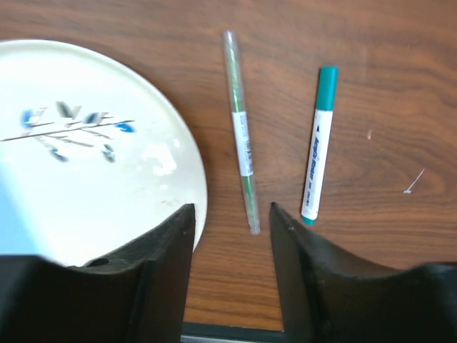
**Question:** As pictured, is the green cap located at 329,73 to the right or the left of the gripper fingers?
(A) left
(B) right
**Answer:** B

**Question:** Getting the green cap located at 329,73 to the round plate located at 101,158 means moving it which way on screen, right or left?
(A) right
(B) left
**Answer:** B

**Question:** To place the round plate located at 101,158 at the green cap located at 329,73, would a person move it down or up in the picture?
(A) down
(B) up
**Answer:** B

